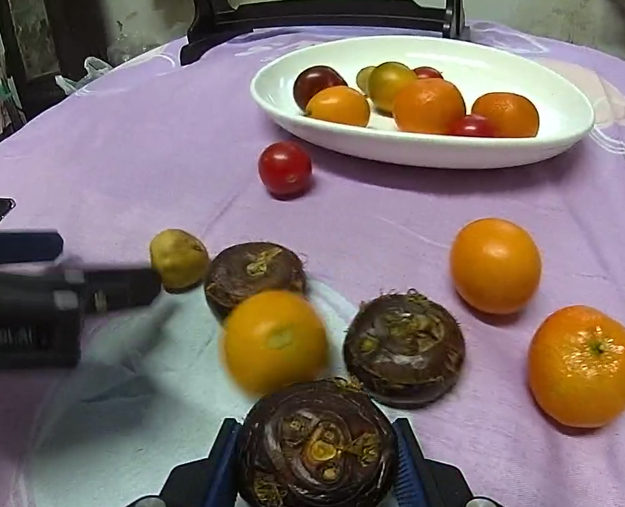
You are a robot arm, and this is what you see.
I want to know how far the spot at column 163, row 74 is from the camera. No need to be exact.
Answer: roughly 19 inches
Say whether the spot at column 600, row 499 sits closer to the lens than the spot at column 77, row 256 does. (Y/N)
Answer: Y
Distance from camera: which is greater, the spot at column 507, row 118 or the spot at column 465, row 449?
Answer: the spot at column 507, row 118
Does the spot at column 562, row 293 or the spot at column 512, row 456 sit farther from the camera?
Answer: the spot at column 562, row 293
